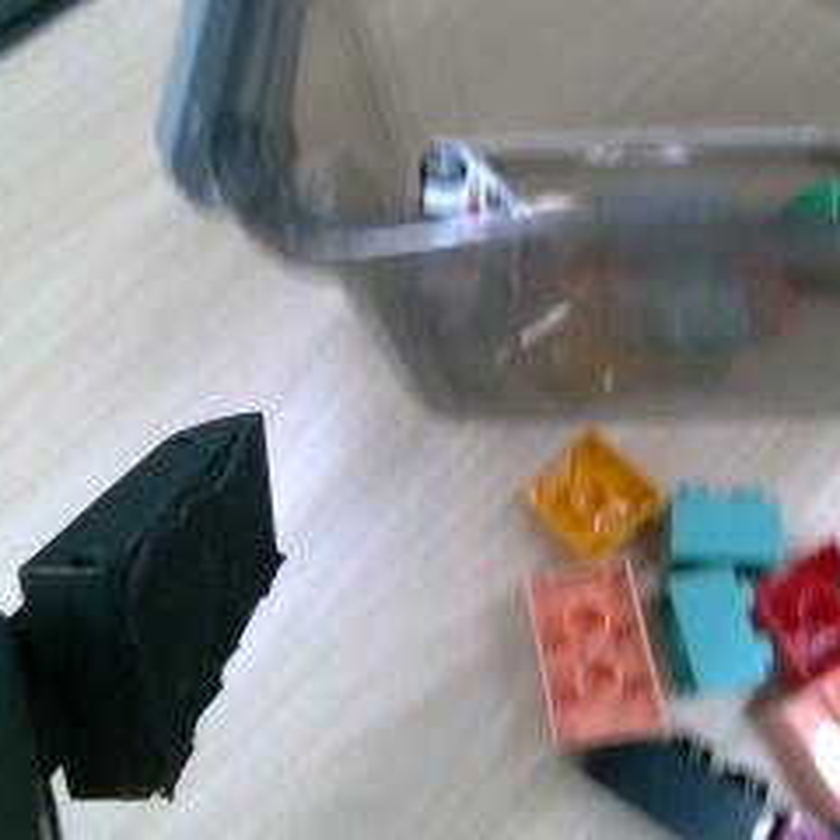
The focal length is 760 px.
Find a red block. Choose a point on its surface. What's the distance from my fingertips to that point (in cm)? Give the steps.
Where the fingertips would meet: pixel (557, 471), depth: about 11.4 cm
Red block: pixel (820, 631), depth: about 21.7 cm
Ahead = object depth - fingertip depth = 21.7 - 11.4 = 10.3 cm
Right of the fingertips: about 8.4 cm
Down from the fingertips: about 5.3 cm
Distance = sqrt(ahead^2 + right^2 + down^2) = sqrt(10.3^2 + 8.4^2 + 5.3^2) = 14.3 cm
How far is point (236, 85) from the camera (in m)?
0.168
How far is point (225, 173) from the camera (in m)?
0.156
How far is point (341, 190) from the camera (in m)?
0.221
